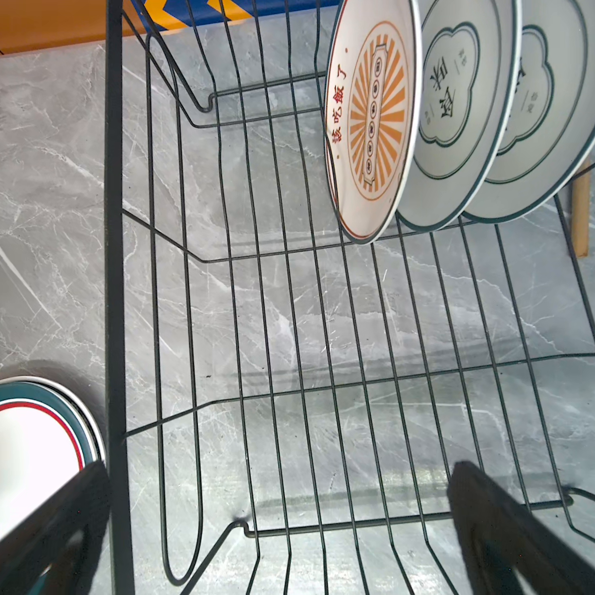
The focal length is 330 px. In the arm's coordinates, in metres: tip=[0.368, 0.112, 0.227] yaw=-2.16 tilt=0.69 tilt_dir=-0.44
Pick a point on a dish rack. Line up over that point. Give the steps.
Dish rack: at (317, 366)
Where the gripper would land: (309, 401)
Gap right in the picture ≈ 0.007 m
Gap up in the picture ≈ 0.029 m
Picture right, in the arm's axes = (cos(yaw), sin(yaw)) = (cos(-2.16), sin(-2.16)) = (-0.556, -0.831)
Picture up, in the arm's axes = (-sin(yaw), cos(yaw)) = (0.831, -0.556)
Move = gap right × picture right + gap up × picture up = 0.007 × (-0.556, -0.831) + 0.029 × (0.831, -0.556) = (0.020, -0.022) m
Goal = tip + move = (0.368, 0.112) + (0.020, -0.022) = (0.388, 0.090) m
Length of the move = √(0.020² + (-0.022)²) = 0.030 m
Lined up already (within 0.02 m)? 0.030 ≥ 0.02, so no
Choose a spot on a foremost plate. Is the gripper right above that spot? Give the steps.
Foremost plate: at (373, 83)
Where the gripper would land: (309, 401)
Gap right in the picture ≈ 0.052 m
Gap up in the picture ≈ 0.209 m
Picture right, in the arm's axes = (cos(yaw), sin(yaw)) = (cos(-2.16), sin(-2.16)) = (-0.556, -0.831)
Picture up, in the arm's axes = (-sin(yaw), cos(yaw)) = (0.831, -0.556)
Move = gap right × picture right + gap up × picture up = 0.052 × (-0.556, -0.831) + 0.209 × (0.831, -0.556) = (0.145, -0.159) m
Goal = tip + move = (0.368, 0.112) + (0.145, -0.159) = (0.513, -0.047) m
Length of the move = √(0.145² + (-0.159)²) = 0.215 m
Lined up (within 0.02 m)? 0.215 ≥ 0.02, so no
